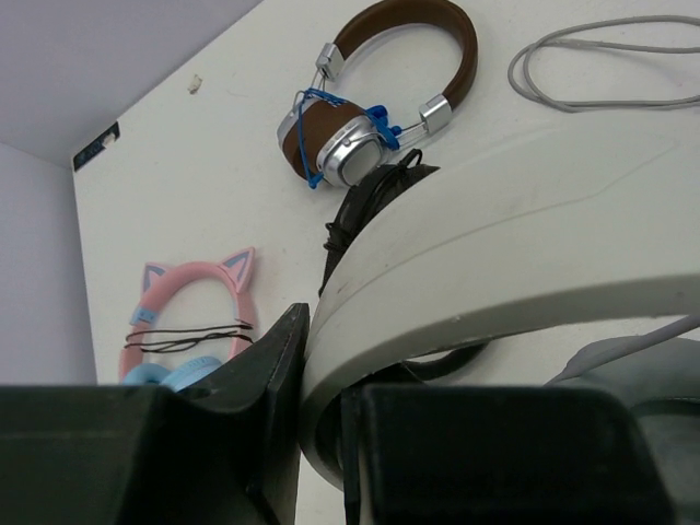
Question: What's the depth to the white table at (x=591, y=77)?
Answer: ~369 millimeters

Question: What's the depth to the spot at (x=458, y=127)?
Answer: ~414 millimeters

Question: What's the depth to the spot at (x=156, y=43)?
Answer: ~583 millimeters

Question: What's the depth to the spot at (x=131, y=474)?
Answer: ~33 millimeters

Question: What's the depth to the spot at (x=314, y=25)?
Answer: ~524 millimeters

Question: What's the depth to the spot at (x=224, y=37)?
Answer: ~593 millimeters

